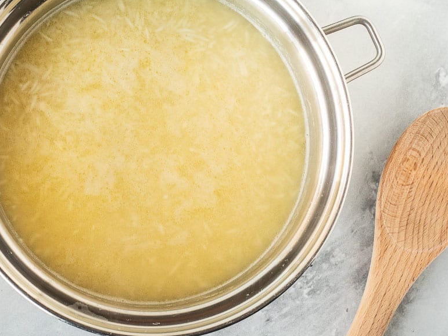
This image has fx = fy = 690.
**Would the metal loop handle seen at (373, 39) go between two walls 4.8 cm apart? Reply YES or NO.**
YES

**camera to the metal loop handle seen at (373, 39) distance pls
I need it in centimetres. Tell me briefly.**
The metal loop handle seen at (373, 39) lies at roughly 36.1 cm from the camera.

